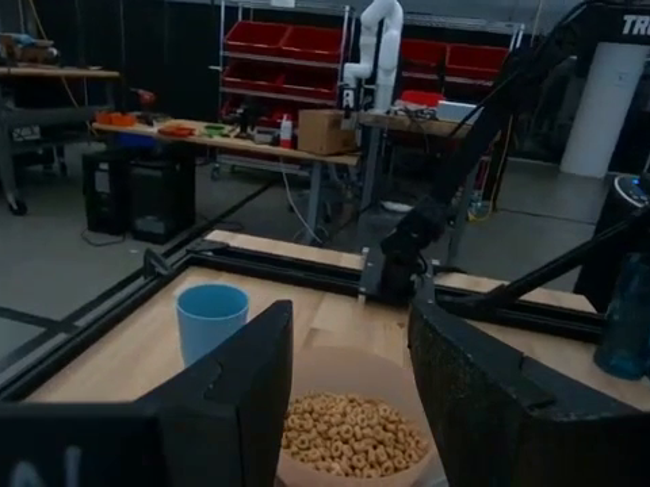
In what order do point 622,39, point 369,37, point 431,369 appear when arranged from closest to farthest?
point 431,369
point 622,39
point 369,37

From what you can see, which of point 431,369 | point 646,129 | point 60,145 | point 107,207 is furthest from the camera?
point 646,129

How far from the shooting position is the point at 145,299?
0.65 m

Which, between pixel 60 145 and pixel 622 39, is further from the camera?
pixel 60 145

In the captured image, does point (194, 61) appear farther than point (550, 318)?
Yes

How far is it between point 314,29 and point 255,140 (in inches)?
71.60

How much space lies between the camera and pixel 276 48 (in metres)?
4.15

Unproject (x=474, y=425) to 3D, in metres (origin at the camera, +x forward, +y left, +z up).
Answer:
(0.073, -0.025, -0.030)

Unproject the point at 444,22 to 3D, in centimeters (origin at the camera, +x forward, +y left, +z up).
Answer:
(423.1, -115.0, 212.9)

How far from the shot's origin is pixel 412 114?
2.69 m

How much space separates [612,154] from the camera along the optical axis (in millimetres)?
5122

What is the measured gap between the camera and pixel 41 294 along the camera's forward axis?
2.24 m

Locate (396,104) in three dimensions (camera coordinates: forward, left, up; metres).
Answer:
(2.890, -0.465, 0.910)

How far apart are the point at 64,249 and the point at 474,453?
10.318ft

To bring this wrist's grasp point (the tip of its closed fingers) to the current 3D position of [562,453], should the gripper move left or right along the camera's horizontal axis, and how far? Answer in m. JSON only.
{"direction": "right", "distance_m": 0.020}

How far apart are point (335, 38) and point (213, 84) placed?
4.413 ft

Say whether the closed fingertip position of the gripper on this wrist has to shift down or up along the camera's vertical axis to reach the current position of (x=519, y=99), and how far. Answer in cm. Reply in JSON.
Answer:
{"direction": "up", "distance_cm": 20.7}

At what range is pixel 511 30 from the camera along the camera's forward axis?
4.21m

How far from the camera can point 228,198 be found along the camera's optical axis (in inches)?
157.05

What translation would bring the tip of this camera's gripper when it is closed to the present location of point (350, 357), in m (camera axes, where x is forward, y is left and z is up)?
(0.374, -0.019, -0.106)

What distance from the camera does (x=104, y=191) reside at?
297.0cm

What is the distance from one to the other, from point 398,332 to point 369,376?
0.20 m

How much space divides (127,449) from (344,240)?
3.23 meters

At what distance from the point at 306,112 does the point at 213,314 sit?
7.862 ft

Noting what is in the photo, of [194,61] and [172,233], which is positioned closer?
[172,233]

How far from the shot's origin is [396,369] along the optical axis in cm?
46.3

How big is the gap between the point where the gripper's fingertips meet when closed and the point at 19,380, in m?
0.49
